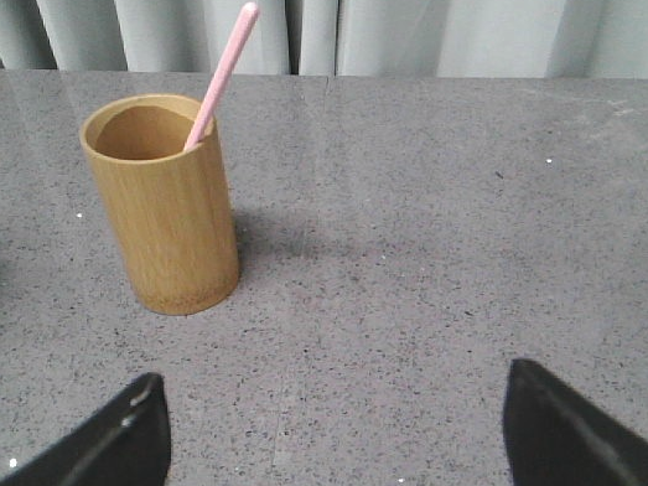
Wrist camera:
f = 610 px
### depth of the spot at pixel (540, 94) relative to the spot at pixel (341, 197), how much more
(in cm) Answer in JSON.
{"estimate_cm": 12.4}

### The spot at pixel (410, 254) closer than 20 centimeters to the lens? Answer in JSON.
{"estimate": false}

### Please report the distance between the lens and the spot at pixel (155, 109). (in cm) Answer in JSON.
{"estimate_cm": 39.7}

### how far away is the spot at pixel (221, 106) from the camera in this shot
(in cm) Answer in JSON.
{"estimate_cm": 64.7}

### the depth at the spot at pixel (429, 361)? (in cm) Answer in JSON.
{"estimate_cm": 39.3}

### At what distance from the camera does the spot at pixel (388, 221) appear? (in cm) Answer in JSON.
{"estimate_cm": 49.9}

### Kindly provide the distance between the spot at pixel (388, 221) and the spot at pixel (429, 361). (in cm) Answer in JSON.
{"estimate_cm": 14.3}

